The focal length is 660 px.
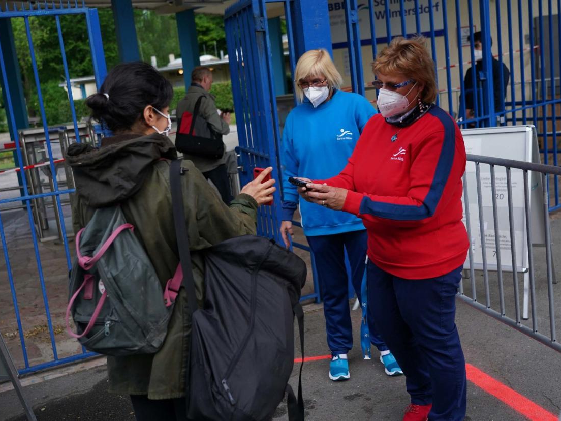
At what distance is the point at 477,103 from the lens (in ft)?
19.7

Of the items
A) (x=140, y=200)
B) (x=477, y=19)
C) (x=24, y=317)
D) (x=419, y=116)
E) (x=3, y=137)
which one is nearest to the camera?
(x=140, y=200)

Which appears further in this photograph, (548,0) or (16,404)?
(548,0)

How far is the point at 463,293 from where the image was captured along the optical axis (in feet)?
15.4

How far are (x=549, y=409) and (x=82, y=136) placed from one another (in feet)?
24.3

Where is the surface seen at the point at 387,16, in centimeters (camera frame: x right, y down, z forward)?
(83, -150, 505)

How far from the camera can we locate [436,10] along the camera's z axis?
7780mm

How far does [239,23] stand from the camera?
512 cm

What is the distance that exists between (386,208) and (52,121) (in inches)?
1534

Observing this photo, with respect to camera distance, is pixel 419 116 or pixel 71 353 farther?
pixel 71 353

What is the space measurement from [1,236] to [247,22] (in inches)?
89.2

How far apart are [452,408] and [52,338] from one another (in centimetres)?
271

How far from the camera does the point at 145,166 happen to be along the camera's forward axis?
2.07 metres

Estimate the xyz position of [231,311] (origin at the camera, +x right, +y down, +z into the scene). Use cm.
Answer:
(-16, 33, 213)

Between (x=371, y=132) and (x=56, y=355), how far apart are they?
2734 mm

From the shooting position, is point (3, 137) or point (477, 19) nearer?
point (477, 19)

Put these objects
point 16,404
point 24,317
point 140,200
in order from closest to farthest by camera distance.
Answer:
point 140,200
point 16,404
point 24,317

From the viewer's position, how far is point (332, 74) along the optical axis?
3.70 metres

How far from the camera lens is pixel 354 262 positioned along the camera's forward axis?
12.6 feet

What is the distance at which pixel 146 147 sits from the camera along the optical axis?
209 cm

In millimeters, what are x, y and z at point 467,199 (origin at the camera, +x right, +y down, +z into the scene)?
(1221, -75, 4268)

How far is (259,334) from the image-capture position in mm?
2115

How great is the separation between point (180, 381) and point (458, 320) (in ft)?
9.98
